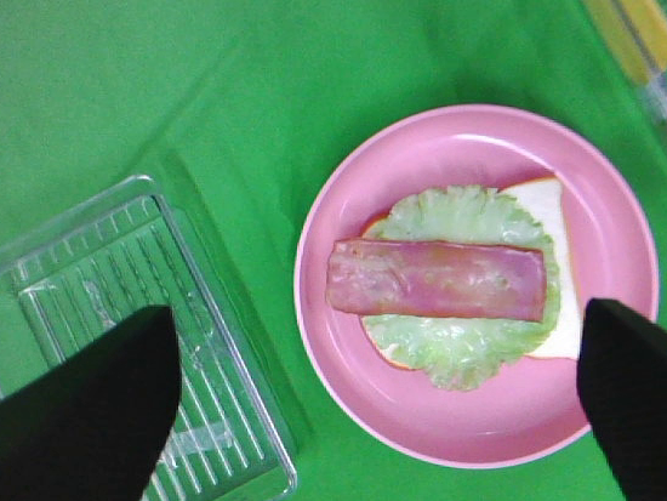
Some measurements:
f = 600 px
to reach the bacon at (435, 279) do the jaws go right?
yes
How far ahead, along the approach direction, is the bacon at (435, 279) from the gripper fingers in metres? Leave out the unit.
0.198
